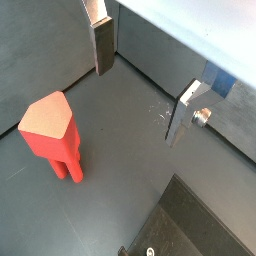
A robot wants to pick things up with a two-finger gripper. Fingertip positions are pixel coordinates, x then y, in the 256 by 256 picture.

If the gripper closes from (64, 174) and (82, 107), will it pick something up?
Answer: Yes

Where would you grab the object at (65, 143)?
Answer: [[21, 157], [81, 117]]

